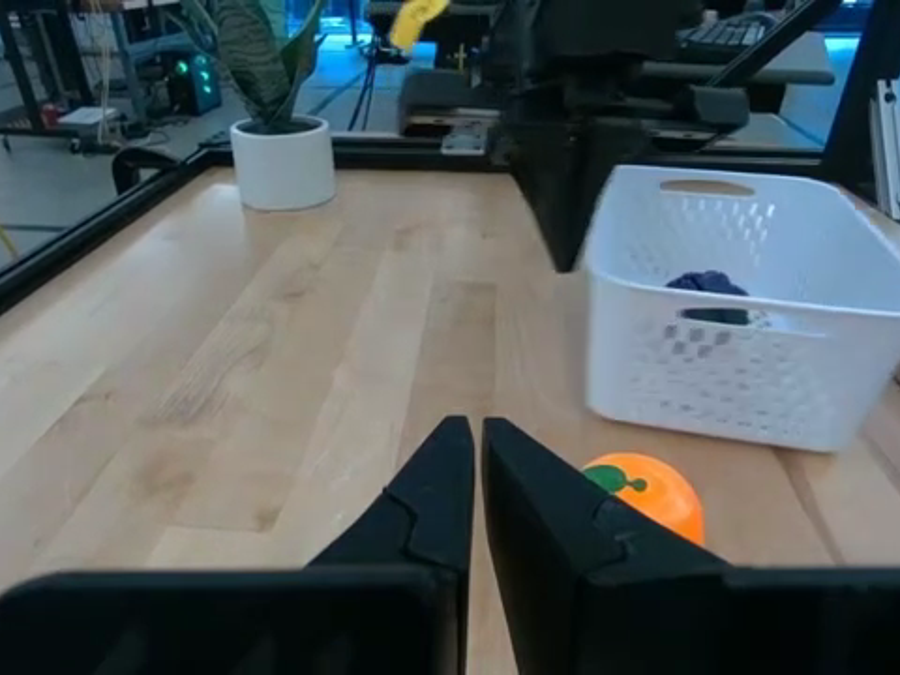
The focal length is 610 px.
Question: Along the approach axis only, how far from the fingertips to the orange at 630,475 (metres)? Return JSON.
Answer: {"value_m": 0.104}

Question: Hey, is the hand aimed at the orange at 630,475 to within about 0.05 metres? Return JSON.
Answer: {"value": false}

